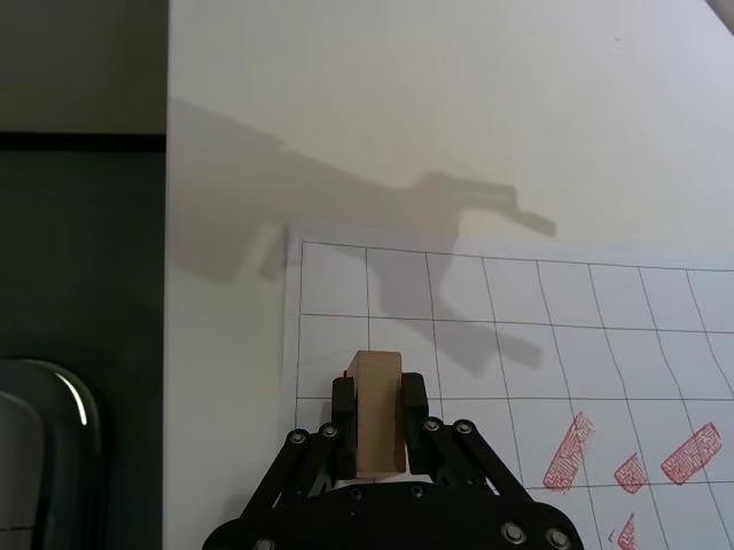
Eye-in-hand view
Operator: Which has the lower depth value, the point at (506, 509) or the stamp at pixel (377, 418)?
Robot: the point at (506, 509)
Operator: Which has the lower depth value, the point at (717, 63) or the point at (548, 476)?
Robot: the point at (548, 476)
Operator: Which has the lower depth value, the point at (648, 518) or the point at (688, 297)?
Robot: the point at (648, 518)
Operator: Which has the lower depth value, the point at (599, 188) or the point at (471, 352)?
Robot: the point at (471, 352)
Operator: how far between the point at (506, 509) and the stamp at pixel (377, 418)
Measure in mm.
Robot: 65 millimeters
Operator: need distance the point at (471, 352) to the point at (688, 297)
Measure in mm.
Robot: 131 millimeters
Operator: Distance, the point at (648, 518) to the point at (717, 63)? Measure in mm.
Robot: 334 millimeters
Operator: Give me the direct distance from the point at (599, 188) to the point at (548, 476). Measure in mm.
Robot: 173 millimeters
